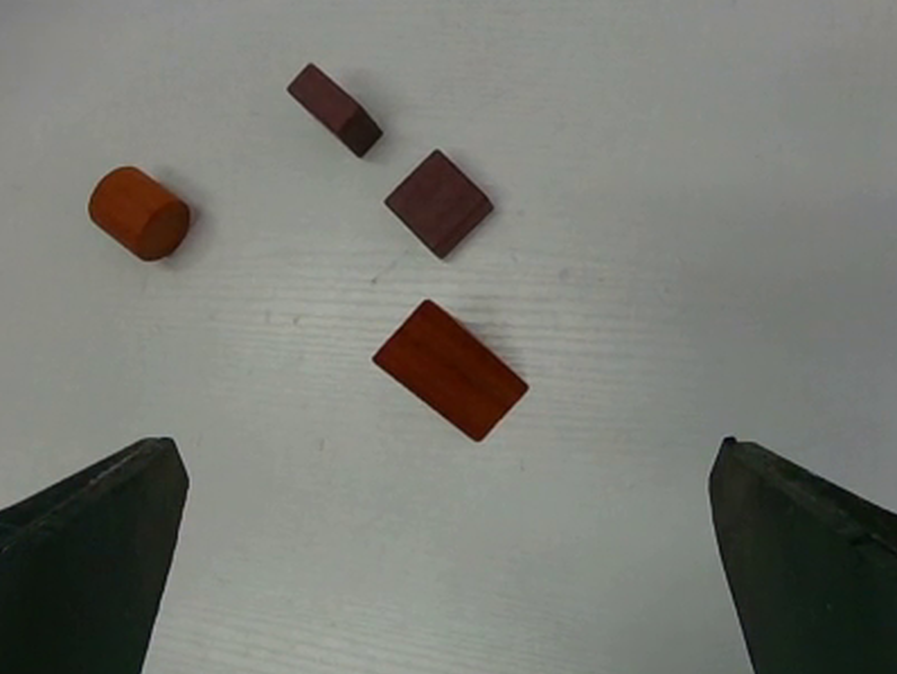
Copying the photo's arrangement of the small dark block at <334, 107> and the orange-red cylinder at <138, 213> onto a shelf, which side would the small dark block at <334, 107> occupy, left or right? Right.
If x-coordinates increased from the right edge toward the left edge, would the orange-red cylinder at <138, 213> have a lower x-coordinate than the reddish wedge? No.
